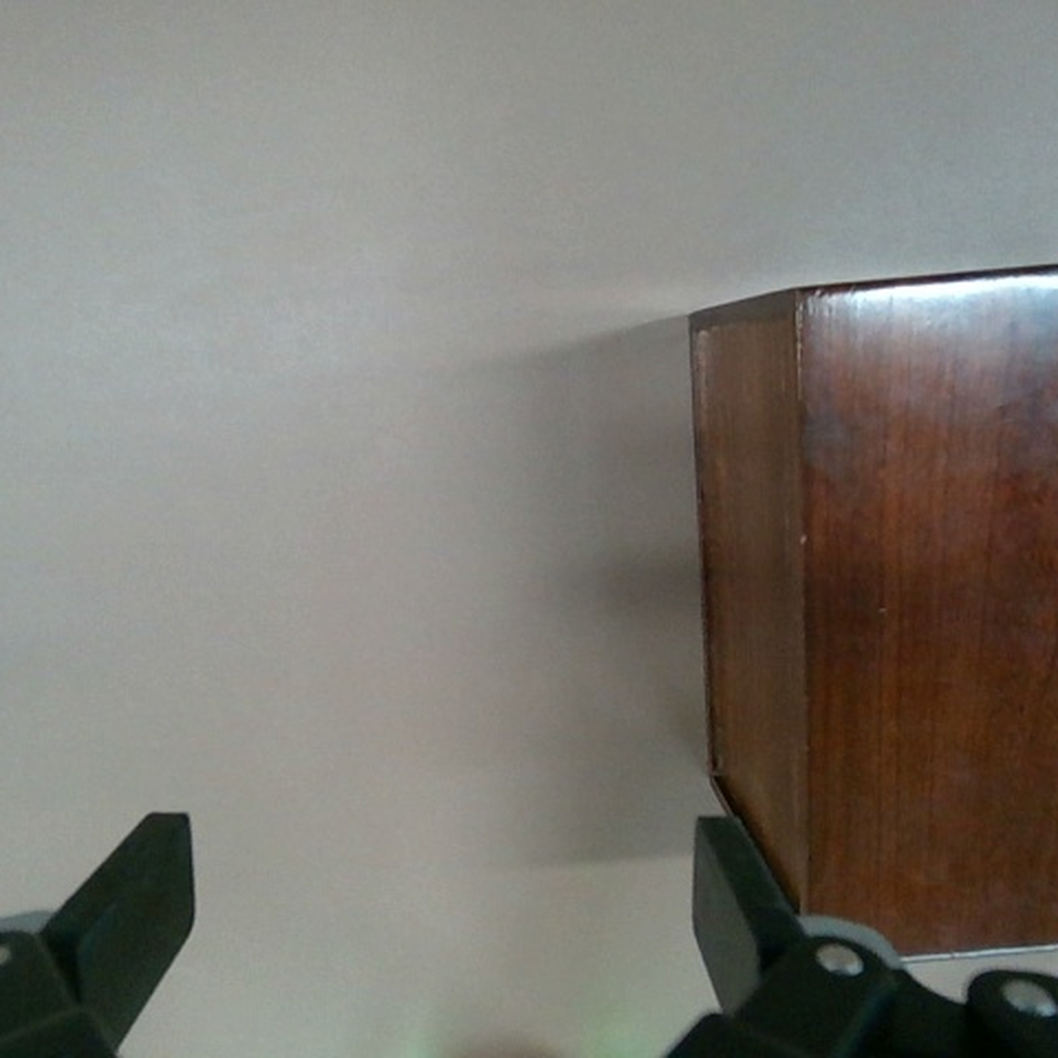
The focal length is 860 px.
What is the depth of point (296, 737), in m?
0.643
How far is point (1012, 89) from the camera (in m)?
0.555
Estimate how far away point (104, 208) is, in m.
0.569
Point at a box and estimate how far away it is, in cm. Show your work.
Position in the image: (975, 620)
Endpoints: (940, 278), (970, 947)
Size in pixels = sqrt((970 - 940)^2 + (947 - 278)^2) = 670 px
Actual size ≈ 33.7 cm
Distance = focal length * actual size / size in pixels = 860 * 33.7 / 670 = 43.3 cm
